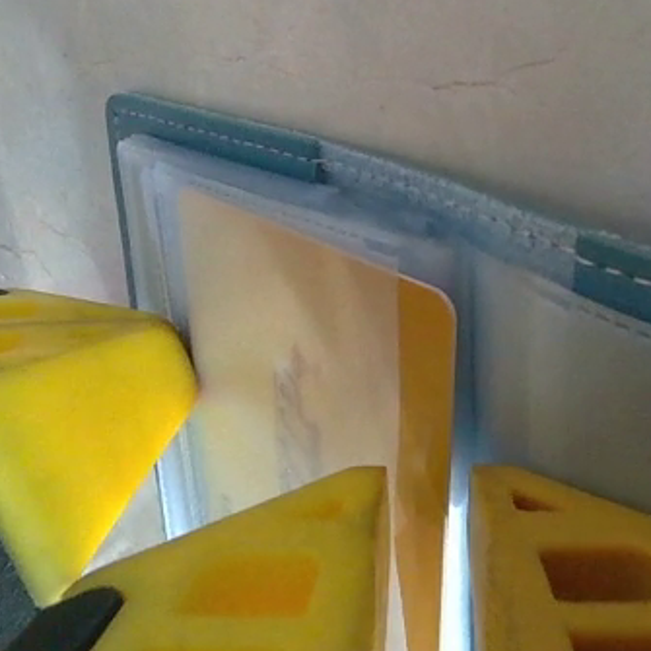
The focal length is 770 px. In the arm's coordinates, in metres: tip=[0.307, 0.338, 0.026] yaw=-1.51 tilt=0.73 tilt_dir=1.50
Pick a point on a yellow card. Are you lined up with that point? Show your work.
Yellow card: pixel (313, 376)
Going straight down, the gripper lands at: (438, 498)
Gap right in the image ~ -0.026 m
Gap up in the image ~ 0.007 m
Image right, in the arm's axes = (cos(yaw), sin(yaw)) = (cos(-1.51), sin(-1.51)) = (0.061, -0.998)
Image up, in the arm's axes = (-sin(yaw), cos(yaw)) = (0.998, 0.061)
Move = gap right * image right + gap up * image up = -0.026 * (0.061, -0.998) + 0.007 * (0.998, 0.061) = (0.005, 0.026) m
Target = tip + move = (0.307, 0.338) + (0.005, 0.026) = (0.312, 0.364) m
Length of the move = sqrt(0.005**2 + 0.026**2) = 0.026 m
Lined up (within 0.02 m)? 0.026 >= 0.02, so no
